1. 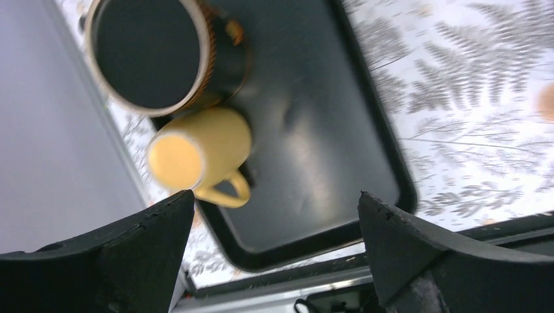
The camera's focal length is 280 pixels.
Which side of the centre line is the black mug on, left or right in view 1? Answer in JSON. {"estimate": "left"}
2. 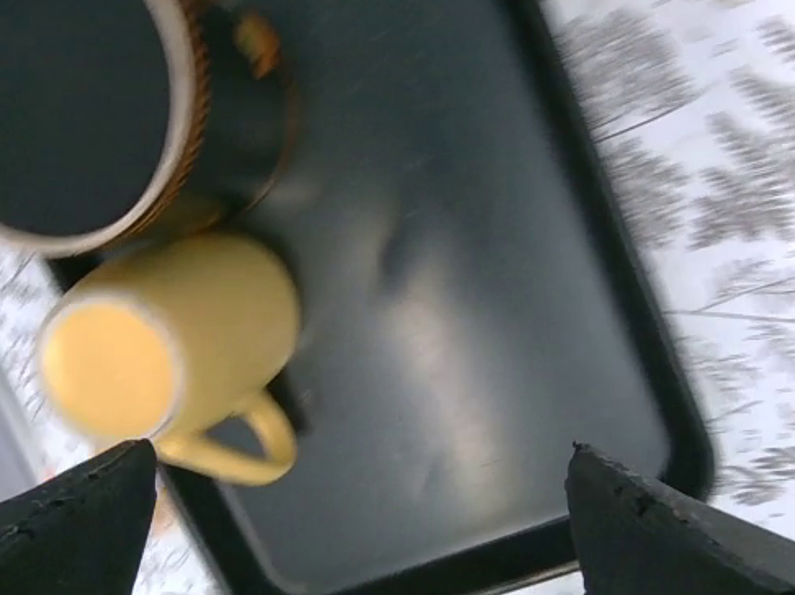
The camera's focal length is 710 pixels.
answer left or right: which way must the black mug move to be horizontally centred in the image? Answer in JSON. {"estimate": "right"}
